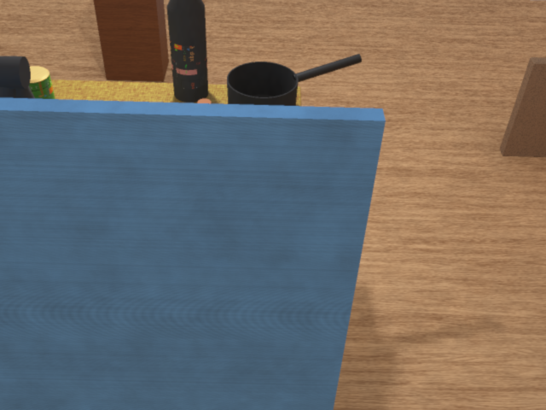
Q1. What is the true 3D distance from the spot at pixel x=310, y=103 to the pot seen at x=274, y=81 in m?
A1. 1.29 metres.

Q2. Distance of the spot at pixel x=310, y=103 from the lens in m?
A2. 2.84 metres.

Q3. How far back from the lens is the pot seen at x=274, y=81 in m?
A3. 1.57 metres.

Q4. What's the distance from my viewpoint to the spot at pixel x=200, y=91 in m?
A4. 1.56 metres.

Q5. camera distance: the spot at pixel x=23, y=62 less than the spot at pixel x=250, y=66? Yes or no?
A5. Yes.

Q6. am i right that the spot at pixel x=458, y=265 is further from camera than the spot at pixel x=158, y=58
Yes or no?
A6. No.

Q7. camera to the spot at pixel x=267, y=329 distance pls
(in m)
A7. 0.74 metres.

